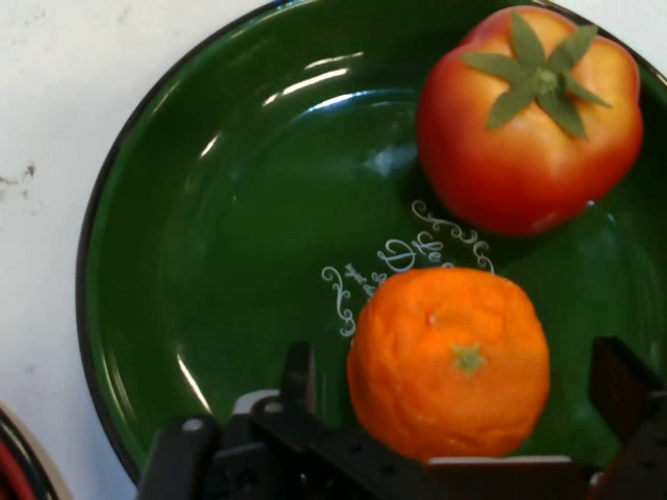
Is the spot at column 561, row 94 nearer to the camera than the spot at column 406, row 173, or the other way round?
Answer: the spot at column 561, row 94
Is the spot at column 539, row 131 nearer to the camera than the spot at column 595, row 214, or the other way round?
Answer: the spot at column 539, row 131
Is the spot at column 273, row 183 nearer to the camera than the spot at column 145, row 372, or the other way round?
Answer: the spot at column 145, row 372
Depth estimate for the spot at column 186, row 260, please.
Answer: approx. 0.235 m
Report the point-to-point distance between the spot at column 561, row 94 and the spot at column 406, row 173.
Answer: approx. 0.072 m
